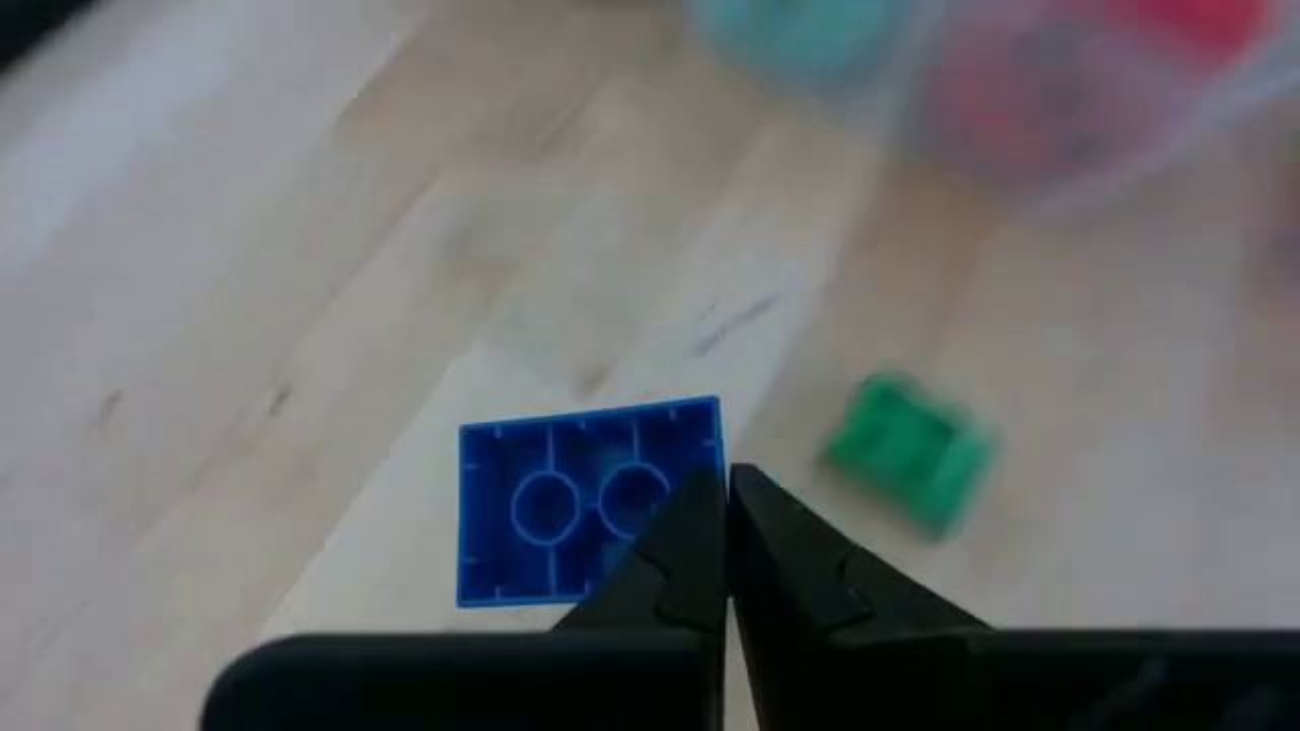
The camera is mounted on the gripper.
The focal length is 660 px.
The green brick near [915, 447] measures 4 centimetres across.
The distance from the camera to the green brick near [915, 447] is 20 centimetres.
